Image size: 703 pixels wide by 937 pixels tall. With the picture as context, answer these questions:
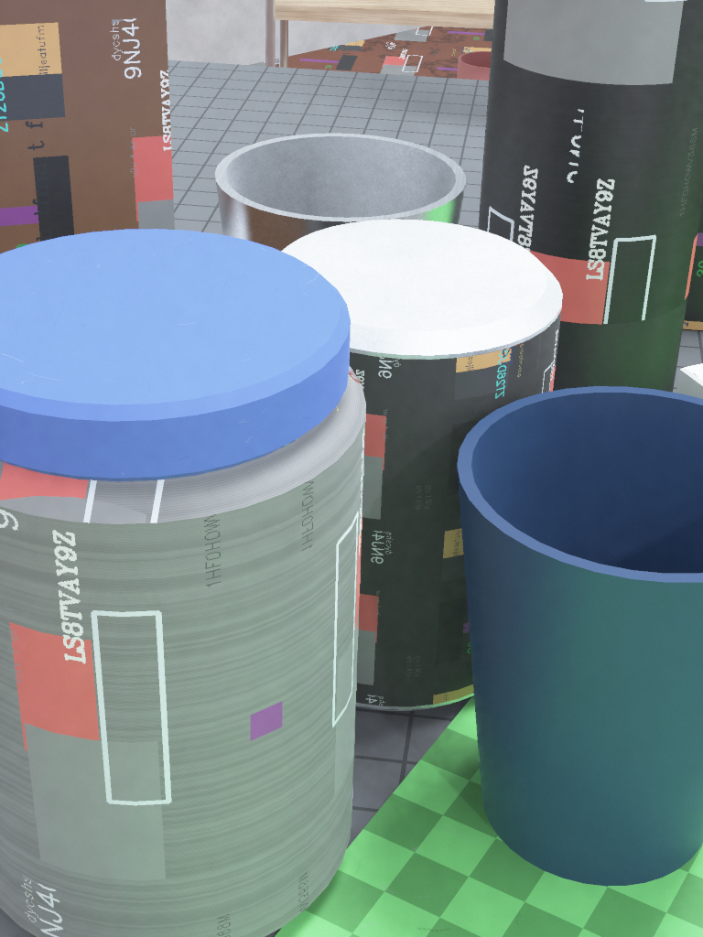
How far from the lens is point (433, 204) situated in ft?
1.354

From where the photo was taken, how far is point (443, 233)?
1.236 feet

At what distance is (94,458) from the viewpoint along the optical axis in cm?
24.7

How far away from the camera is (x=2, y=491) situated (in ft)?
0.832

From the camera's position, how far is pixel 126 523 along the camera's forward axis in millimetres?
249

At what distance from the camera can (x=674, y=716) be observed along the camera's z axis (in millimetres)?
301

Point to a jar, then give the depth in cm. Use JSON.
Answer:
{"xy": [175, 585], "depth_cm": 25.7}

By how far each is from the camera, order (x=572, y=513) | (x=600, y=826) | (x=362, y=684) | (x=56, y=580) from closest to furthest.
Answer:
(x=56, y=580) → (x=600, y=826) → (x=572, y=513) → (x=362, y=684)

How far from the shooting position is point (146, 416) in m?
0.243

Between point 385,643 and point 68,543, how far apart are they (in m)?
0.133

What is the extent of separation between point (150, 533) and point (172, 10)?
297.0 centimetres

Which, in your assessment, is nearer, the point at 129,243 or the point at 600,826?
the point at 129,243

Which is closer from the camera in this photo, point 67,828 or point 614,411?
point 67,828

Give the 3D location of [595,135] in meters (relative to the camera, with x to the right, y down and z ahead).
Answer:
(0.077, -0.104, 0.464)

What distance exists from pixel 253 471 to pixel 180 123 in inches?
22.33

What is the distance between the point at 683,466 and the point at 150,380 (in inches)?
5.75

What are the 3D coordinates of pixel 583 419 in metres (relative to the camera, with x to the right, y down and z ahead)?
(0.054, -0.011, 0.343)

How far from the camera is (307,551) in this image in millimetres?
270
